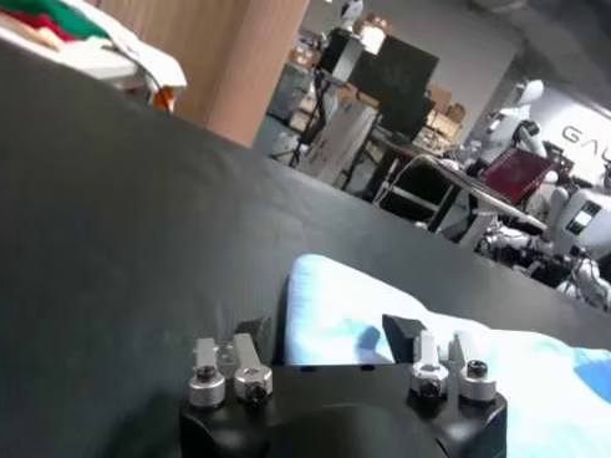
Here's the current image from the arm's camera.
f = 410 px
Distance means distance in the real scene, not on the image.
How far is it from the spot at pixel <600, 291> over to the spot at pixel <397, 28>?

roughly 590 cm

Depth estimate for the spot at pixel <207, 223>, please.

The depth is 32 cm.

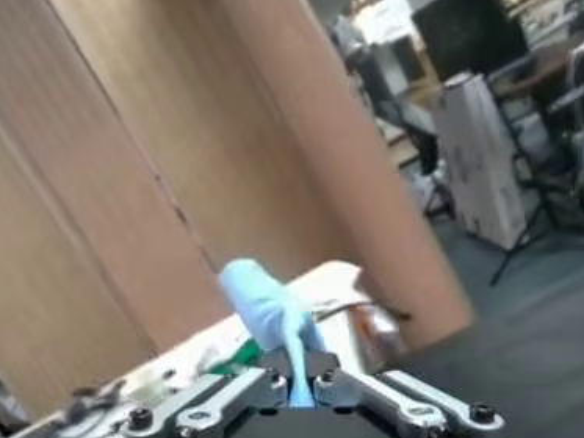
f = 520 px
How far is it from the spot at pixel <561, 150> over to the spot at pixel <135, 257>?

roughly 180 cm

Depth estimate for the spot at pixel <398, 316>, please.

The depth is 204 cm.

